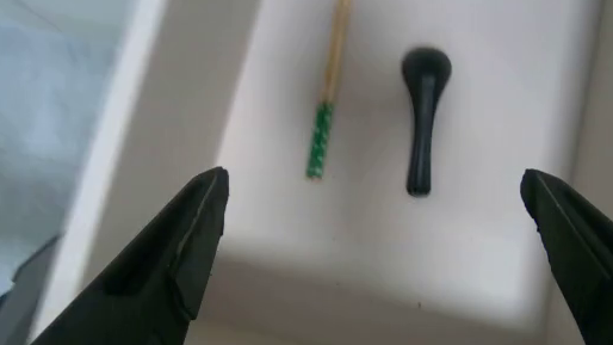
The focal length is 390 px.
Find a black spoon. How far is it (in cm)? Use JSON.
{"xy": [426, 66], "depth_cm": 35.2}
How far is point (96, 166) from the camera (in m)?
0.237
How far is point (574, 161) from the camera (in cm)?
35.1
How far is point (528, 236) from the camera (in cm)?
35.0
